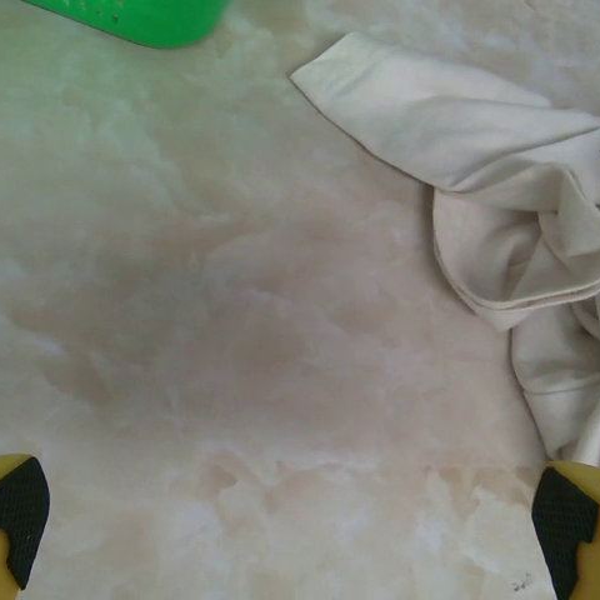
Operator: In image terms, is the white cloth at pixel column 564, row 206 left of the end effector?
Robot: No
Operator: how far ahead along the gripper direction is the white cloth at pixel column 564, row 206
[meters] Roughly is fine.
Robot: 0.15 meters
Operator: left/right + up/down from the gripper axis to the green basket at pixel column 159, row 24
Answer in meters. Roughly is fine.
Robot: Left by 0.06 meters / up by 0.09 meters
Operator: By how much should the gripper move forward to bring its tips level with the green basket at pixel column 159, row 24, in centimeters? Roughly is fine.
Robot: 18 centimeters
